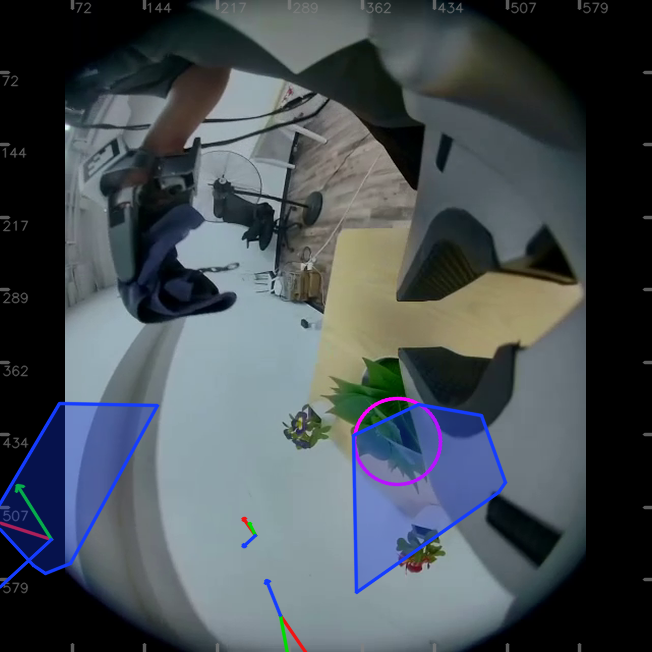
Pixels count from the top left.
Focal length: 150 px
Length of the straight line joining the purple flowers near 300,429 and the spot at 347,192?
Around 67.3 in.
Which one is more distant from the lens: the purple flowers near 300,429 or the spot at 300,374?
The spot at 300,374.
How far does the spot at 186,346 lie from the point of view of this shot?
Around 29.0 in.
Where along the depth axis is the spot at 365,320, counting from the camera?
Around 12.4 in.
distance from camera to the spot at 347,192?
Around 44.7 in.
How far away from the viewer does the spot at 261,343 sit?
Around 36.2 in.
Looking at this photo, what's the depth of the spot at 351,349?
Around 14.0 in.
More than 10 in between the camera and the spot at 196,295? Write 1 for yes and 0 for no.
0
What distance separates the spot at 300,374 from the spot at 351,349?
Around 18.3 in.
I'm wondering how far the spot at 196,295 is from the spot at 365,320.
Around 11.5 in.
